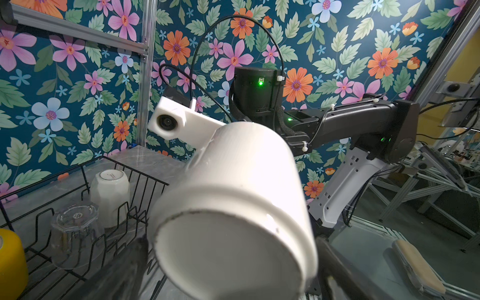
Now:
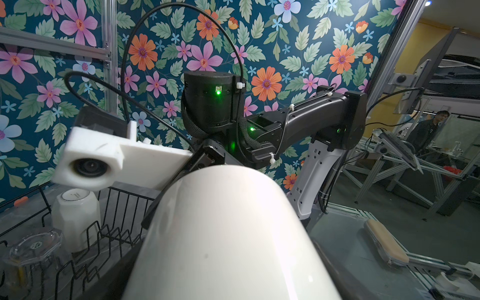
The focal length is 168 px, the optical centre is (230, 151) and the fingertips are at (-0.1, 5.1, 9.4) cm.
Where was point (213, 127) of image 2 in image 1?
[254, 112]
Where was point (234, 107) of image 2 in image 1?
[273, 97]
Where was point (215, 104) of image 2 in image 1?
[257, 93]
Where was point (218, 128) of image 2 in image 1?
[258, 114]
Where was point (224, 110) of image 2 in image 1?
[264, 99]
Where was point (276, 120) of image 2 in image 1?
[314, 115]
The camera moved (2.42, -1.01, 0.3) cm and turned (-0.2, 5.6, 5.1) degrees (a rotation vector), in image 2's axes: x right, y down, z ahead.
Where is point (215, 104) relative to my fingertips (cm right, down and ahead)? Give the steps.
Same point in image 1: (257, 93)
Lens distortion: small
Without the rotation = (257, 93) rotated by (0.2, -5.6, -5.1) degrees = (235, 91)
Shift in x = 235 - 215 = 20 px
Pixels from centre = 235 - 230 = 5 px
Depth = (focal length * move right - pixels from centre * move ahead) / shift = (168 * 2.42 - 5 * 0.3) / 20 = (406.56 - 1.5) / 20 = 405.06 / 20 = 20.3 cm
Right of the camera: about -1.8 cm
Down from the camera: about -5.3 cm
Offset = (right, down, depth) - fingertips = (-1.8, -5.3, 20.3) - (-0.1, 5.1, 9.4) = (-1.7, -10.4, 10.9) cm
Is that point where the fingertips would close? no
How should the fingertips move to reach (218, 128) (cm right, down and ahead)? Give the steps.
Same point in image 1: (258, 114)
Lens distortion: small
Without the rotation = (258, 114) rotated by (0.2, -5.6, -5.1) degrees = (238, 112)
Shift in x = 238 - 218 = 20 px
Pixels from centre = 238 - 230 = 8 px
Depth = (focal length * move right - pixels from centre * move ahead) / shift = (168 * 2.42 - 8 * 0.3) / 20 = (406.56 - 2.4) / 20 = 404.16 / 20 = 20.2 cm
Right of the camera: about -1.4 cm
Down from the camera: about -2.6 cm
Offset = (right, down, depth) - fingertips = (-1.4, -2.6, 20.2) - (-0.1, 5.1, 9.4) = (-1.3, -7.7, 10.8) cm
Is that point where the fingertips would close? no
